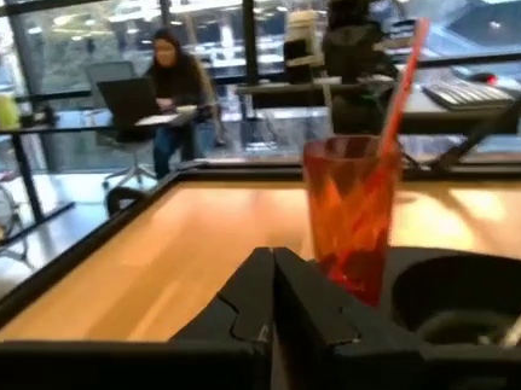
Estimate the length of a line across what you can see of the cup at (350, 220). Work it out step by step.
Actual size ≈ 7.2 cm
Edge pixels: (310, 220), (389, 220)
Size in the image = 389 − 310 = 79 px
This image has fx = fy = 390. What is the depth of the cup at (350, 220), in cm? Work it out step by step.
Depth = focal length × actual size ÷ size in the image = 390 × 7.2 ÷ 79 = 35.5 cm
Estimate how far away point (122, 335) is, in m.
0.370
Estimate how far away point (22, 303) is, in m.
0.428
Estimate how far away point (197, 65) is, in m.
2.619
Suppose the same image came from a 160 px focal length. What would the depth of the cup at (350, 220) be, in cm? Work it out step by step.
Depth = focal length × actual size ÷ size in the image = 160 × 7.2 ÷ 79 = 14.6 cm
